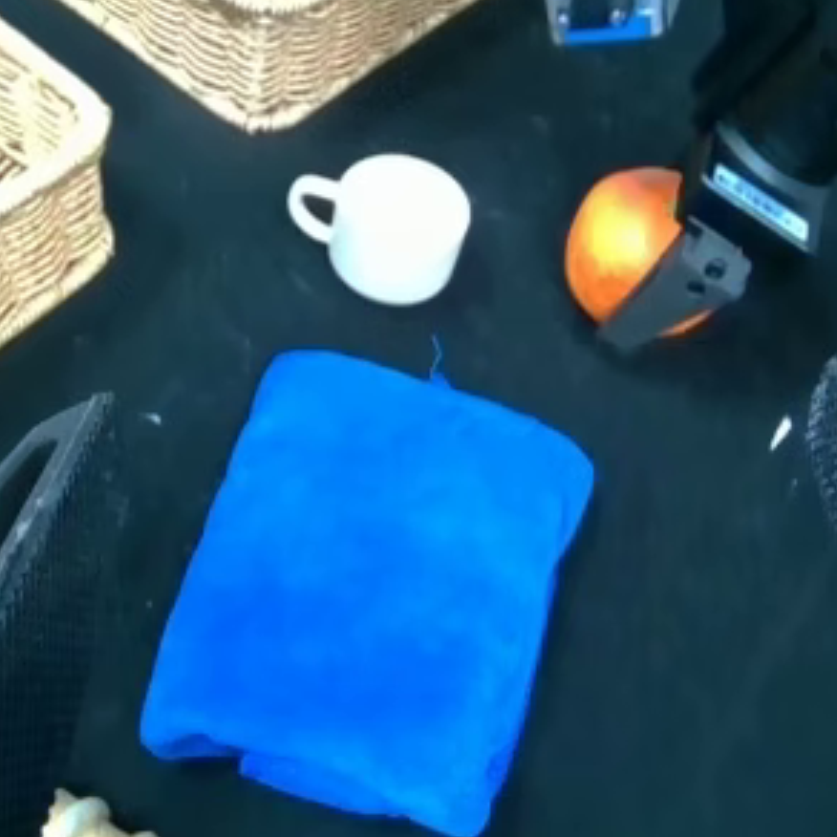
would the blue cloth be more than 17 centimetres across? Nope
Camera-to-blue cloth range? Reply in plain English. 28.9 centimetres.
